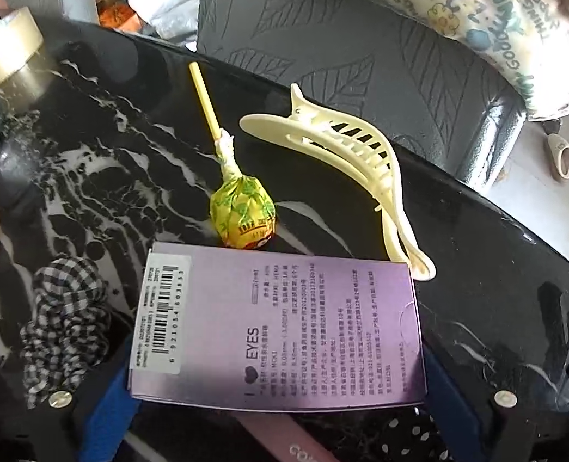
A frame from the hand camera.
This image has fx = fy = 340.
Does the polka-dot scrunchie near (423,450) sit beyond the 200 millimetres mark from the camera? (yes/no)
No.
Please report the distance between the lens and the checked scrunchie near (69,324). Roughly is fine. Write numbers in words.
Ninety-nine millimetres.
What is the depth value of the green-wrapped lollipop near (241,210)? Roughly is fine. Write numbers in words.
One hundred eighteen millimetres.
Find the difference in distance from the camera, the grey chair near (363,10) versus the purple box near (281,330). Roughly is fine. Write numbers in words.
One hundred sixty-four millimetres.
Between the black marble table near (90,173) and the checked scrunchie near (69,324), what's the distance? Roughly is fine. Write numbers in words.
Ninety-six millimetres.
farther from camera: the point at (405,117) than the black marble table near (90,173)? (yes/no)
Yes.
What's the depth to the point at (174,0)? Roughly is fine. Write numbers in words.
One thousand four hundred twenty-four millimetres.
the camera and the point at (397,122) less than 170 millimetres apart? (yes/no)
No.
